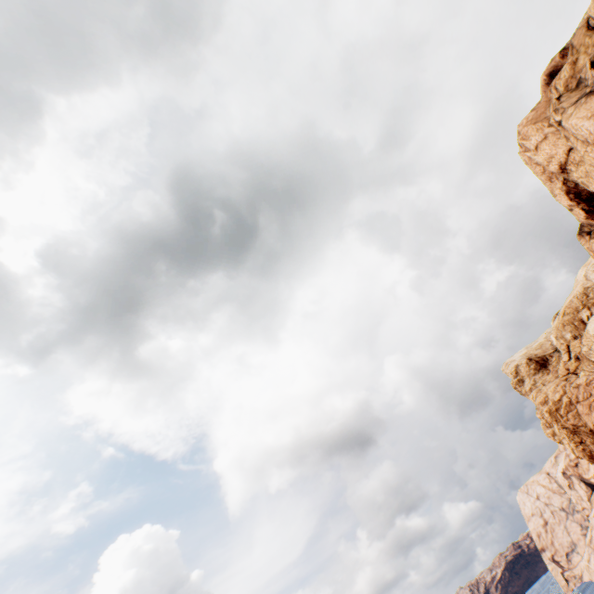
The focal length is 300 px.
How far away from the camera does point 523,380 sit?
6388 cm

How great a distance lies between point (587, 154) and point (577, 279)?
62.8 meters

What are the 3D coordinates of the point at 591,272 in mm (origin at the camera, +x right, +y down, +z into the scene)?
(52431, -4376, 52844)

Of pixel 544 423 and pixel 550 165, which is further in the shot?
pixel 544 423

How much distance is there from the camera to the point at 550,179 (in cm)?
1652

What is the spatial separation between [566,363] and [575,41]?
58.5 meters

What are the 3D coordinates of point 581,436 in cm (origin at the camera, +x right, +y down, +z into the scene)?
(4690, 2303, 4897)

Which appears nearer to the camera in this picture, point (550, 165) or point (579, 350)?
point (550, 165)

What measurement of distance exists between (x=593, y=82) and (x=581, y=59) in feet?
12.5

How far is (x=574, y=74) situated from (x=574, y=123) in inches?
226

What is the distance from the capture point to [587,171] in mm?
13812

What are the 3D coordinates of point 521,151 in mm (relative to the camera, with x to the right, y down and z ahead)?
(13160, -8528, 17438)

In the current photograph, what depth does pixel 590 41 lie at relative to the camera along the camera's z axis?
46.7ft

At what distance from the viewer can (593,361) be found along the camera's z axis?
158 feet

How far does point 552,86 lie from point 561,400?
179 feet

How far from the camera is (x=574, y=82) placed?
14.4 m

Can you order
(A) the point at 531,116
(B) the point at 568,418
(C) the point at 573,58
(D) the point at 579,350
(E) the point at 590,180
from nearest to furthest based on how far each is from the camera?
(E) the point at 590,180, (C) the point at 573,58, (A) the point at 531,116, (B) the point at 568,418, (D) the point at 579,350

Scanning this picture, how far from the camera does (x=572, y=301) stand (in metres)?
54.4

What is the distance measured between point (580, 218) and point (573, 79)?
6858mm

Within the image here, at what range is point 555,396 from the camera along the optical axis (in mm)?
51344

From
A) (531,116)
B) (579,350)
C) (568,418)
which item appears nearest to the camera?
(531,116)

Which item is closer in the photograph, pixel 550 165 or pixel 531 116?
pixel 550 165

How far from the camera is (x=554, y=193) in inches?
659
